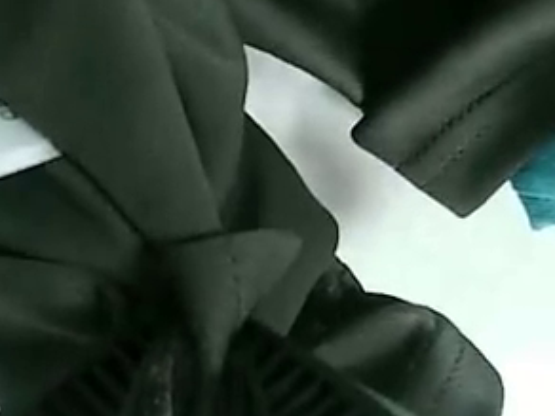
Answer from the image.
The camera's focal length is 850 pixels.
Point (491, 270) lies at roughly 8.4 inches from the camera.
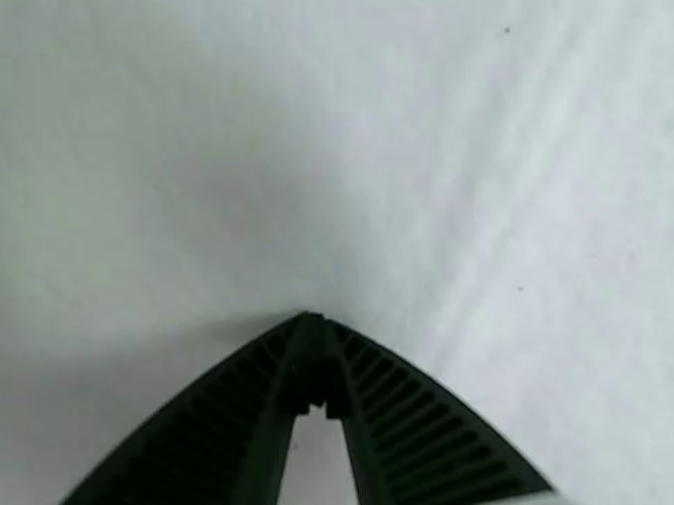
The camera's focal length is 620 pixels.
Point (626, 93) lies at roughly 4.2 inches from the camera.
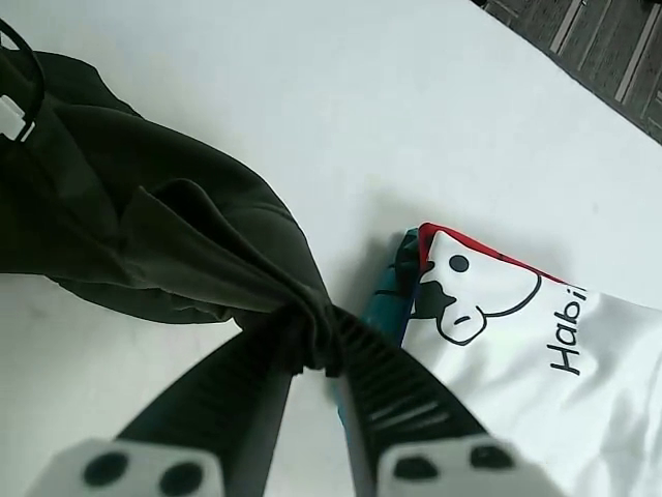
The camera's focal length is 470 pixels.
Point (64, 425) lies at roughly 10.6 inches from the camera.
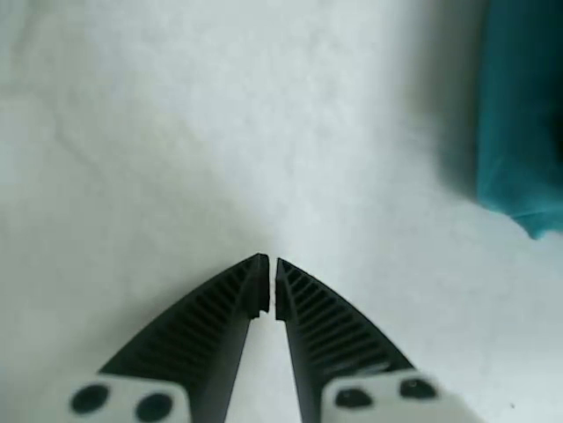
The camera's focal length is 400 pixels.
Point (148, 221) lies at roughly 5.1 inches from the camera.
